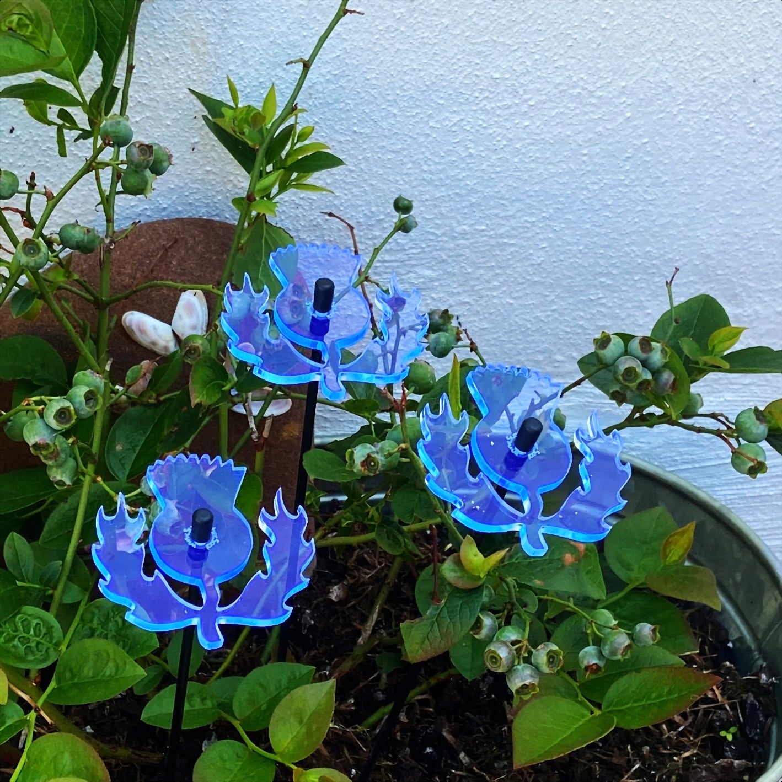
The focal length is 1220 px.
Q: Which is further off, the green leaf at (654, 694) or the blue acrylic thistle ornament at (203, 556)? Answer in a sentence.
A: Of the green leaf at (654, 694) and the blue acrylic thistle ornament at (203, 556), the more distant from the viewpoint is the green leaf.
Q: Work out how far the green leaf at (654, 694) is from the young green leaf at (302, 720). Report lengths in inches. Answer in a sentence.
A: Going straight from the green leaf at (654, 694) to the young green leaf at (302, 720) covers 5.4 inches.
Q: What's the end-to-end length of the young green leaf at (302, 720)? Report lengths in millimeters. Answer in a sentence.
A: From one end to the other, the young green leaf at (302, 720) is roughly 33 millimeters.
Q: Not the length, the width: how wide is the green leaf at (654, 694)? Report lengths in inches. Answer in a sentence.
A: In reality, the green leaf at (654, 694) is 0.8 inches wide.
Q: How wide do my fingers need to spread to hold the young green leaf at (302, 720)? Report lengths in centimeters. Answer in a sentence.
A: Measured across, the young green leaf at (302, 720) comes to 2.0 centimeters.
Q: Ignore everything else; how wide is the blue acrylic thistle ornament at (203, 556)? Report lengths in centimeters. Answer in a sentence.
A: A gripper closing on the blue acrylic thistle ornament at (203, 556) needs an opening of about 7.3 centimeters.
